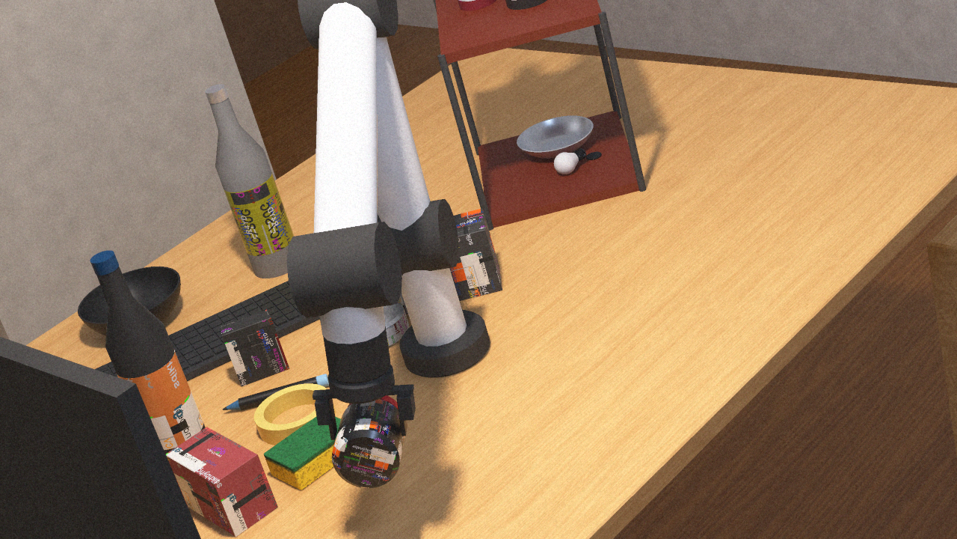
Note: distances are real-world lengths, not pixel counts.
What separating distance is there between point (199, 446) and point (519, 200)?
71.7 cm

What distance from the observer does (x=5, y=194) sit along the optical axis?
357.6 cm

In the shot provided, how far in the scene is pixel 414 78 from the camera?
5.645 m

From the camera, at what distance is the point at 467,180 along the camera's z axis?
2.628m

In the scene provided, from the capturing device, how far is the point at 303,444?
2009 millimetres

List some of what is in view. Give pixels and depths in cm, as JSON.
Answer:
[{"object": "box", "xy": [222, 480], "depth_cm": 190.5}, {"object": "sponge", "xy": [303, 454], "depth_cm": 198.9}]

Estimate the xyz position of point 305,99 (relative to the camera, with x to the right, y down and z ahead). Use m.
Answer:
(-0.602, -0.589, 5.735)

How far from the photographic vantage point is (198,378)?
2.290m

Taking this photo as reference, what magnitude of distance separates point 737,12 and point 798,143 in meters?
2.630

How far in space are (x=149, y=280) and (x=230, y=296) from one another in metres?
0.138

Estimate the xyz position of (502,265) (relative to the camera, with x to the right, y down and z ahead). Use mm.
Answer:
(34, -6, 2351)

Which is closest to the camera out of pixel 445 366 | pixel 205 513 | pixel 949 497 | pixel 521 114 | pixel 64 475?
pixel 64 475

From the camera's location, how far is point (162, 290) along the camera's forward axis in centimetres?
251.1

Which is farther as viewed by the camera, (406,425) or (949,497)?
(949,497)

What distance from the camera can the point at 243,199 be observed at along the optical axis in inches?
96.00

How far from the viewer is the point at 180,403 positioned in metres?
2.052

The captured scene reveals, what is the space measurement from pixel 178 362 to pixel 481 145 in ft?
2.653

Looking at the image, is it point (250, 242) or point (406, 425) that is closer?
point (406, 425)
